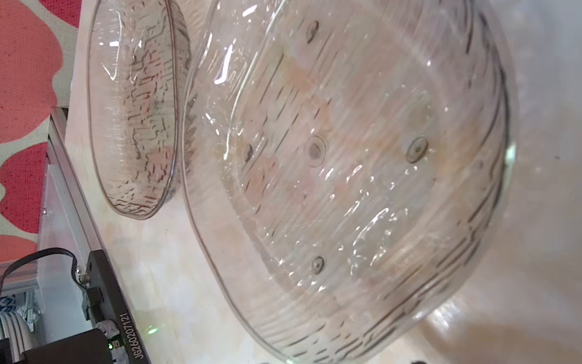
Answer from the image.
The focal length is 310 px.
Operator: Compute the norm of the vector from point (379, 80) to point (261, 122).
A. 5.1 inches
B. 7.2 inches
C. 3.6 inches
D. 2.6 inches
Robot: D
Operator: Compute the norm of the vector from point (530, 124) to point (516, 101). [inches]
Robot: 0.3 inches
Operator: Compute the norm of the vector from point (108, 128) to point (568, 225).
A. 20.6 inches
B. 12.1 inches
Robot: B
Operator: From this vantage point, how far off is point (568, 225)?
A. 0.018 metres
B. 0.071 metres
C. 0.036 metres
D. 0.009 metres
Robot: B
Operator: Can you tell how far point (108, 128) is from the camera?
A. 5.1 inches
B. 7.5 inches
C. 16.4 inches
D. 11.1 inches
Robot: D
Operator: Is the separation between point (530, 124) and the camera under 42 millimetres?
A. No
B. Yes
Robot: A
